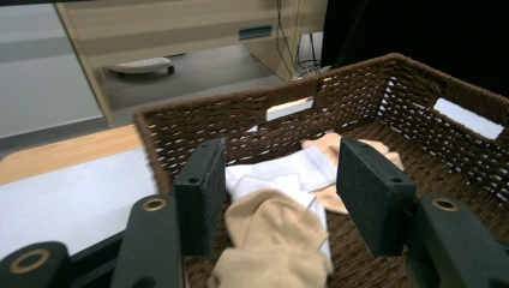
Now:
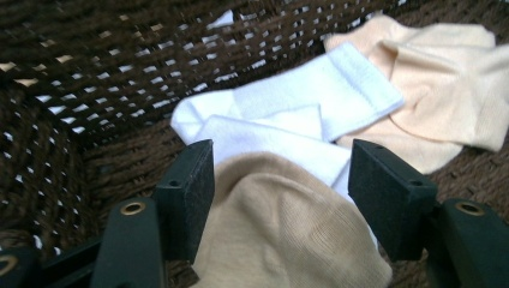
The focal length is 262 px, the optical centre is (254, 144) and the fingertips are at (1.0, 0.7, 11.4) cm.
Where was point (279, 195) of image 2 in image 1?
[281, 208]
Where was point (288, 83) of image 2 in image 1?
[282, 163]
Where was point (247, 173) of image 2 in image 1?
[265, 199]
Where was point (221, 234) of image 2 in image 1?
[250, 229]
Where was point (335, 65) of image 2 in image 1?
[307, 156]
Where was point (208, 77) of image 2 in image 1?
[238, 156]
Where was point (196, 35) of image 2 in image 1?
[239, 135]
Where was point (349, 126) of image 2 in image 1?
[315, 186]
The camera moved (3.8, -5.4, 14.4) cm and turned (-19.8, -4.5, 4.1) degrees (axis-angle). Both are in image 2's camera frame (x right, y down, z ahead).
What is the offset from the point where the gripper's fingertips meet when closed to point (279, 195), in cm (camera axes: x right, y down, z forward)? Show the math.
Same point in image 1: (281, 208)
Lens distortion: small
Corrected for the turn = (281, 208) rotated by (19.8, 4.5, -4.1) degrees = (303, 114)
Parallax in y = 114 − 195 = -81 px
Pixels from centre = 114 − 144 = -30 px
Depth = (focal length × move down − pixels from centre × move ahead) / parallax = (262 × (-5.4) − (-30) × 14.4) / (-81) = (-1414.8 − (-432)) / (-81) = -982.8 / (-81) = 12.1 cm
Right of the camera = (x − centre x) × depth / focal length = (279 − 254) × 12.1 / 262 = 1.2 cm
Down from the camera = (y − centre y) × depth / focal length = (195 − 144) × 12.1 / 262 = 2.4 cm
Offset = (right, down, depth) − fingertips = (1.2, 2.4, 12.1) − (1.0, 0.7, 11.4) = (0.2, 1.7, 0.7) cm
Would closing now pinch that exact spot? maybe
